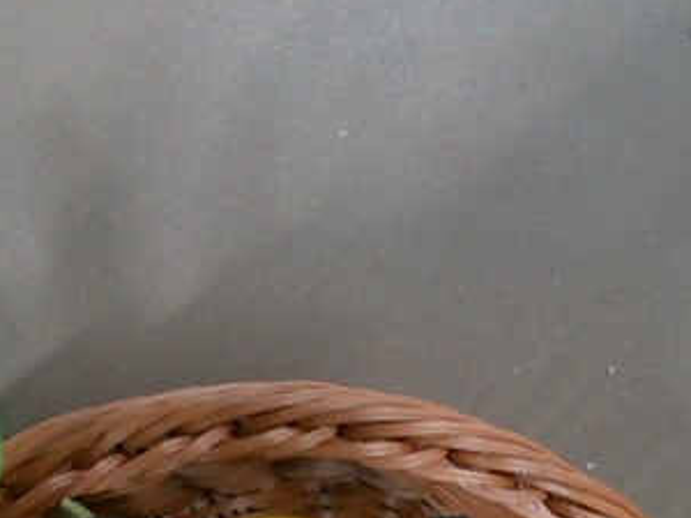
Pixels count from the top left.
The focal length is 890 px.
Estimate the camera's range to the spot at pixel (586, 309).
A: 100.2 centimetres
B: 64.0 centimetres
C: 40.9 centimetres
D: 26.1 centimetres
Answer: D
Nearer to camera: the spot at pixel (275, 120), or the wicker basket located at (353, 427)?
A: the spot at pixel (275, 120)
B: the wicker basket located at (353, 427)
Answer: B
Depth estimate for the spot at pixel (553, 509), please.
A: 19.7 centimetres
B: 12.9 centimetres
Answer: A
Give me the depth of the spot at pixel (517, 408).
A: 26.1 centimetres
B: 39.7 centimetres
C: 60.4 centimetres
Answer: A
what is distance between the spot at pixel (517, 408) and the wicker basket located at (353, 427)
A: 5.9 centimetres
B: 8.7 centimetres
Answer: B
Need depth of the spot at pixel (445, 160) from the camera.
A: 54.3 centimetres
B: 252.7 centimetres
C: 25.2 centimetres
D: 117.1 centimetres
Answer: C
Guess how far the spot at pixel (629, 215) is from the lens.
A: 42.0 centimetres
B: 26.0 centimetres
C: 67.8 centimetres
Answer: B
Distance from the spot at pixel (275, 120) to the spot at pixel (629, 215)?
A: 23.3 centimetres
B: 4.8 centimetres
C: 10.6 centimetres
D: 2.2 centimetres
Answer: C
